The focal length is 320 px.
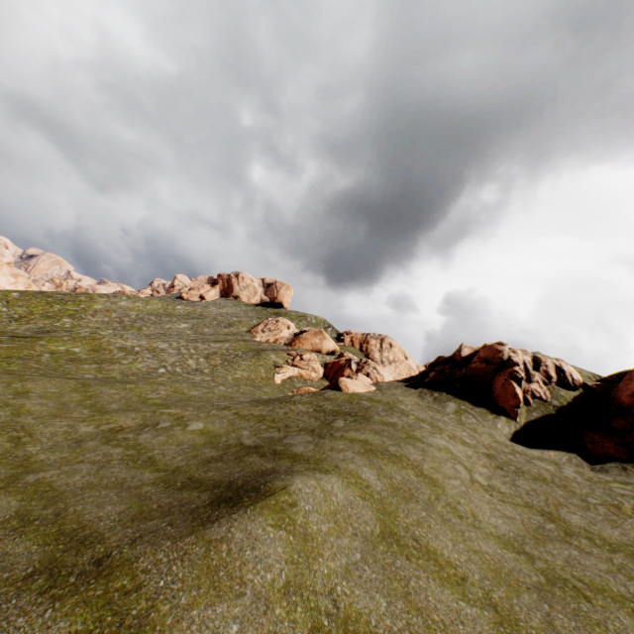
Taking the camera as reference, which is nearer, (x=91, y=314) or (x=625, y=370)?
(x=625, y=370)

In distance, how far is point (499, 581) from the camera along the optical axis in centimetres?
754

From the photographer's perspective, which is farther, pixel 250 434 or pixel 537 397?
pixel 537 397

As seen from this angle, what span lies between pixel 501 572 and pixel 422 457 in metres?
4.89

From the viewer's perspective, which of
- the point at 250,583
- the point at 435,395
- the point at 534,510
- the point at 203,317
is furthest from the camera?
the point at 203,317

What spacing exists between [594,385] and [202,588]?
29.3m

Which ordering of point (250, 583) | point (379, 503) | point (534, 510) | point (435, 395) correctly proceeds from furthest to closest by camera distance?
point (435, 395), point (534, 510), point (379, 503), point (250, 583)

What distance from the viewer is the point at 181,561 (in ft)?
18.6

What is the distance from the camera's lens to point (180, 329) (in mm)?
62594

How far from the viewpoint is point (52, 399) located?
57.7ft

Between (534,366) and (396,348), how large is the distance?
54.9 meters

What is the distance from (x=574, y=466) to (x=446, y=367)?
446 inches

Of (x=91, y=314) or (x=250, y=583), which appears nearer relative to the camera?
(x=250, y=583)

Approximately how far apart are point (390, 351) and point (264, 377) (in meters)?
46.5

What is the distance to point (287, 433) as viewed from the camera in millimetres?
15336

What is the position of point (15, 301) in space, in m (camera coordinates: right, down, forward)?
(-51.62, -2.63, 54.25)

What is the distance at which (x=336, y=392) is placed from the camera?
22.2m

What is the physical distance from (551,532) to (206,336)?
5626 centimetres

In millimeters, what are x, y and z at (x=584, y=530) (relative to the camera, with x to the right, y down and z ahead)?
(8849, 7050, 10469)

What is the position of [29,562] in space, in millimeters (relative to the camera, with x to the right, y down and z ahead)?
(-5287, 4505, 5824)

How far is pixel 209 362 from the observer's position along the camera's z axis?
4031cm

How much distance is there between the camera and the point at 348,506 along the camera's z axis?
8422 millimetres

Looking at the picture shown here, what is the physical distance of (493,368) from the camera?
23750 millimetres
